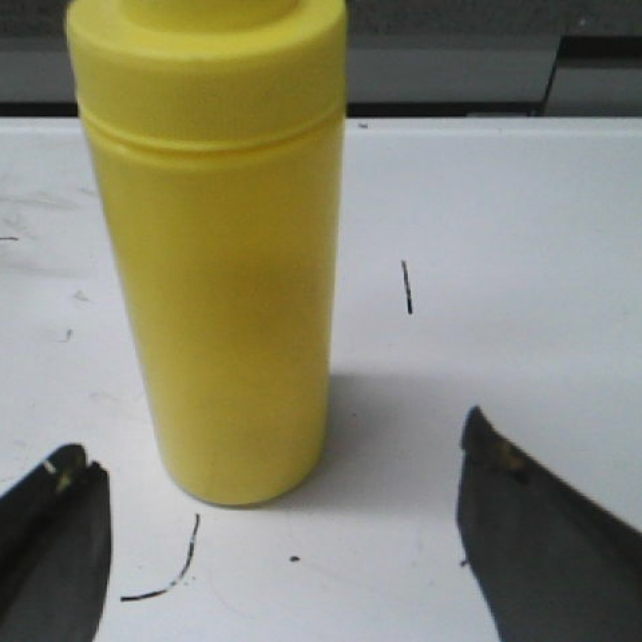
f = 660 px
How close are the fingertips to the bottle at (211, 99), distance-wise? Approx. 7.4 centimeters
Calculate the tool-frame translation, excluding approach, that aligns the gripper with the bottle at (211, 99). 1.4 centimeters to the left / 6.3 centimeters up
